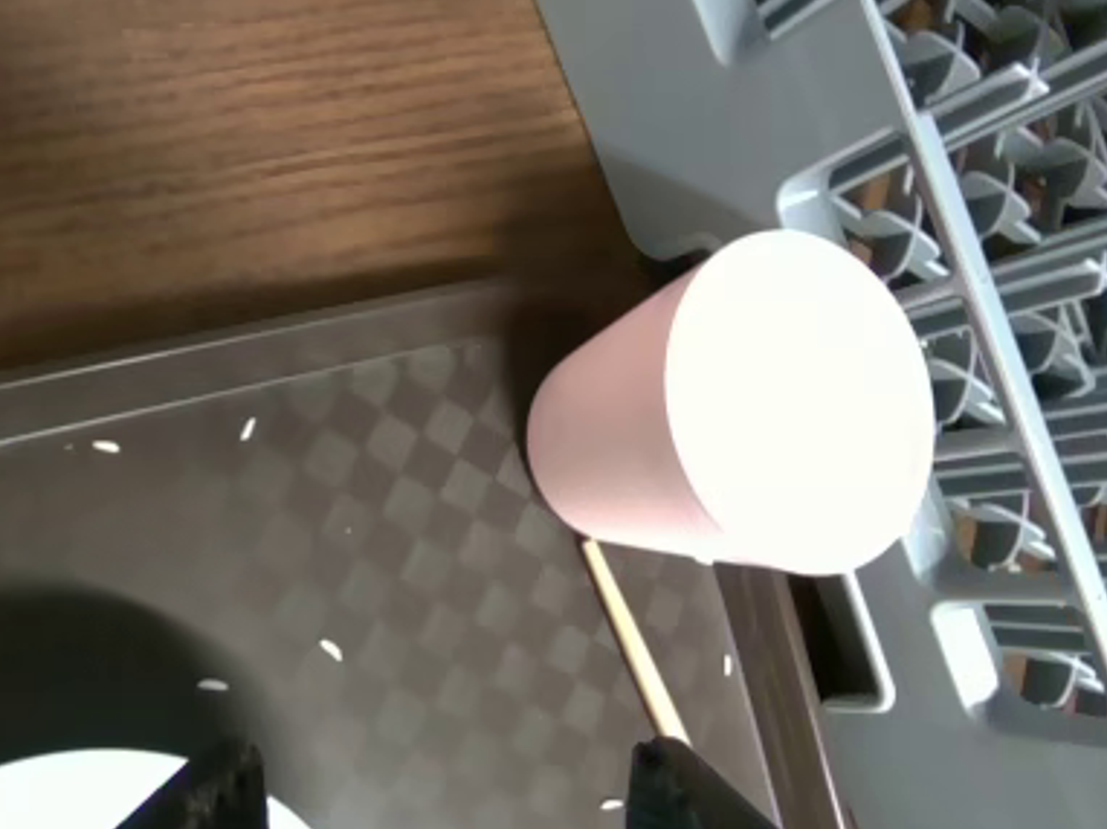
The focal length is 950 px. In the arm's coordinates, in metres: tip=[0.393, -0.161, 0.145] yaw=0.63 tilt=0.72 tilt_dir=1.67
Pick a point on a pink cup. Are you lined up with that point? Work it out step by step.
Pink cup: pixel (731, 421)
Where the gripper would land if lowered straight down: (201, 675)
Error right in the image ≈ 0.094 m
Error up in the image ≈ 0.055 m
Image right, in the arm's axes = (cos(yaw), sin(yaw)) = (cos(0.63), sin(0.63)) = (0.808, 0.589)
Image up, in the arm's axes = (-sin(yaw), cos(yaw)) = (-0.589, 0.808)
Move = error right * image right + error up * image up = 0.094 * (0.808, 0.589) + 0.055 * (-0.589, 0.808) = (0.044, 0.100) m
Target = tip + move = (0.393, -0.161) + (0.044, 0.100) = (0.437, -0.061) m
Length of the move = sqrt(0.044^2 + 0.100^2) = 0.109 m
Lined up (within 0.02 m)? 0.109 >= 0.02, so no
